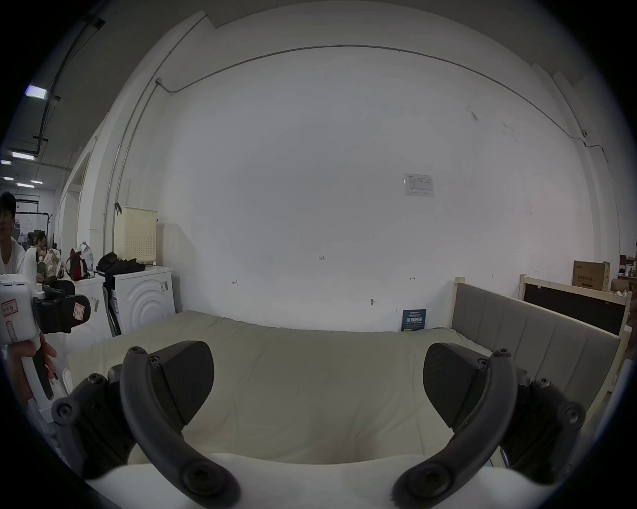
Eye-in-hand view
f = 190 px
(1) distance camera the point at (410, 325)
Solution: about 45.1 inches
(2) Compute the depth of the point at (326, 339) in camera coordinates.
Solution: about 39.9 inches
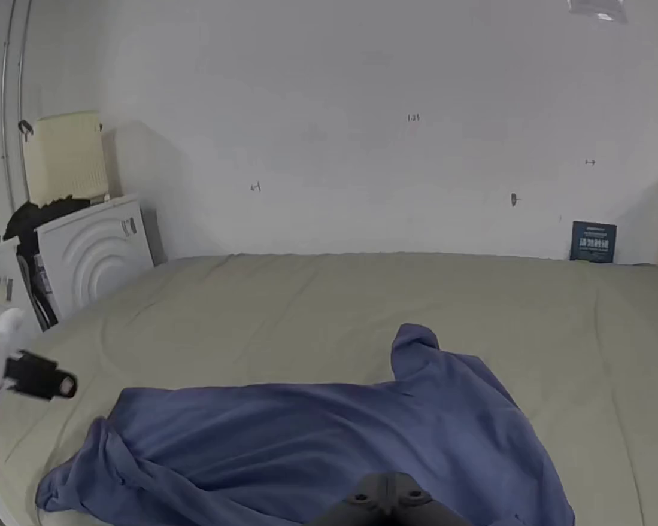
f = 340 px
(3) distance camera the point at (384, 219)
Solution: about 48.3 inches
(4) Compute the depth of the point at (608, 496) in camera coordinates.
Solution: about 7.9 inches
